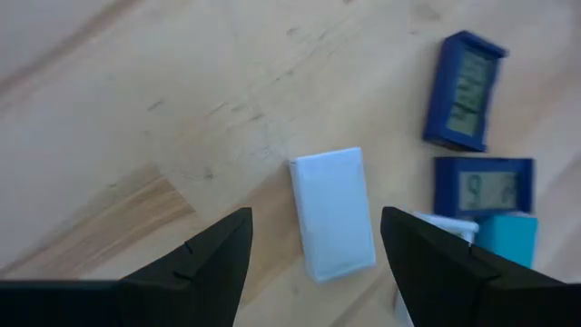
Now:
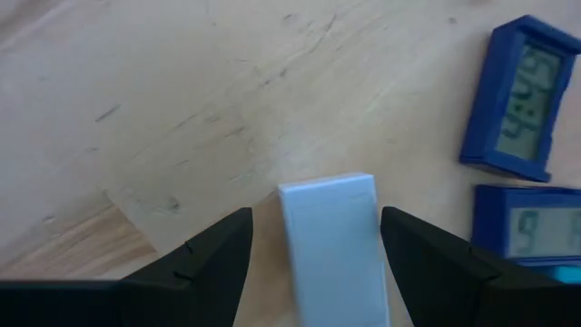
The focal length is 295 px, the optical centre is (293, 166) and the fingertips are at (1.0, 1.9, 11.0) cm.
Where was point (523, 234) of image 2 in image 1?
[470, 193]
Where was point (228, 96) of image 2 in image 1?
[249, 90]
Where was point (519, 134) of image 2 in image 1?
[464, 117]
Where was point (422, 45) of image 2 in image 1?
[392, 51]
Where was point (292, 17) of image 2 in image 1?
[295, 31]
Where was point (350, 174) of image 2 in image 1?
[343, 149]
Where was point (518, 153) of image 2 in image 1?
[464, 131]
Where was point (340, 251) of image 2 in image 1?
[339, 206]
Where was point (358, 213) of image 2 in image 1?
[351, 178]
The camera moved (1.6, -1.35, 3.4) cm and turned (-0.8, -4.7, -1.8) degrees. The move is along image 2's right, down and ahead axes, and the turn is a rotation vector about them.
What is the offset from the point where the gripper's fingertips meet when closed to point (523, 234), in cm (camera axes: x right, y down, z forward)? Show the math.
In image 1: (470, 193)
Lens distortion: small
Without the rotation = (470, 193) rotated by (0.8, 4.7, 1.8) degrees = (503, 196)
Shift in y = 196 - 234 = -38 px
Pixels from centre = 196 - 166 = 30 px
Depth = (focal length · move down - pixels from centre · move ahead) / shift = (295 · (-1.35) - 30 · 3.4) / (-38) = (-398.25 - 102) / (-38) = -500.25 / (-38) = 13.2 cm
Right of the camera ≈ 10.5 cm
Down from the camera ≈ 3.1 cm
From the fingertips = (right, down, depth) - fingertips = (10.5, 3.1, 13.2) - (1.0, 1.9, 11.0) = (9.5, 1.2, 2.2) cm
Between the fingers? no
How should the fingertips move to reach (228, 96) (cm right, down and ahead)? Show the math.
In image 1: (249, 90)
Lens distortion: small
Without the rotation = (249, 90) rotated by (0.8, 4.7, 1.8) degrees = (276, 85)
Shift in x = 276 - 228 = 48 px
Pixels from centre = 276 - 293 = -17 px
Depth = (focal length · move right - pixels from centre · move ahead) / shift = (295 · 1.6 - (-17) · 3.4) / 48 = (472 - (-57.8)) / 48 = 529.8 / 48 = 11.0 cm
Right of the camera = (x - centre x) · depth / focal length = (228 - 293) · 11.0 / 295 = -2.4 cm
Down from the camera = (y - centre y) · depth / focal length = (96 - 166) · 11.0 / 295 = -2.6 cm
From the fingertips = (right, down, depth) - fingertips = (-2.4, -2.6, 11.0) - (1.0, 1.9, 11.0) = (-3.4, -4.5, 0.0) cm
Between the fingers? no
